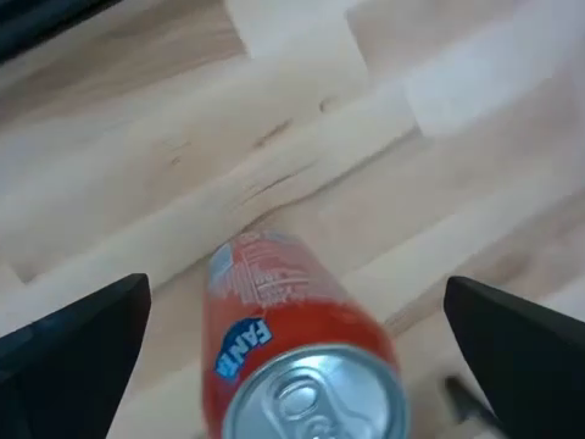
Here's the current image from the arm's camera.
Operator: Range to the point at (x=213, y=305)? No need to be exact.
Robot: Roughly 15 centimetres
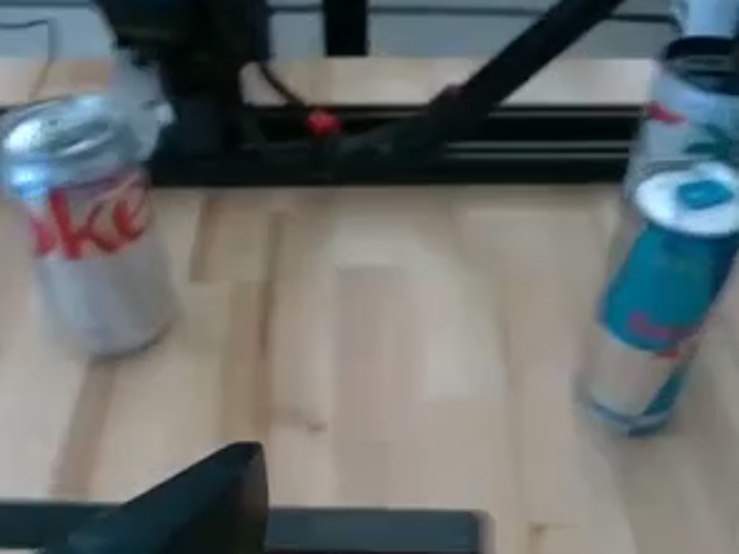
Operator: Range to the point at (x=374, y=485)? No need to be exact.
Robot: Roughly 38 centimetres
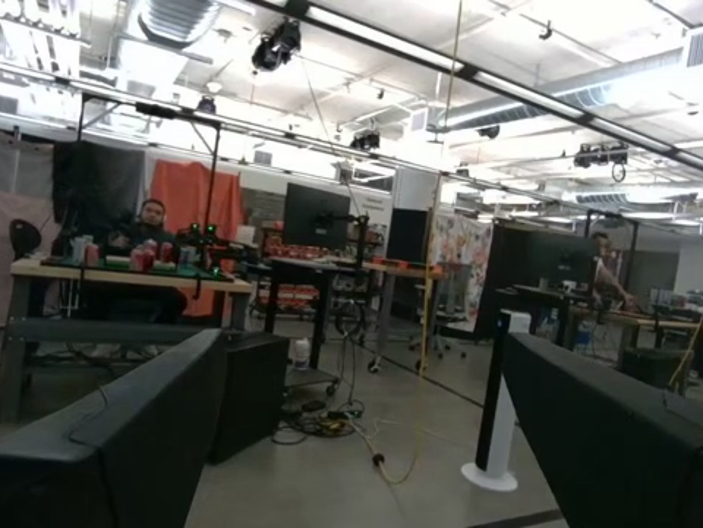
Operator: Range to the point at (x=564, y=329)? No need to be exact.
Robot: Roughly 353 centimetres
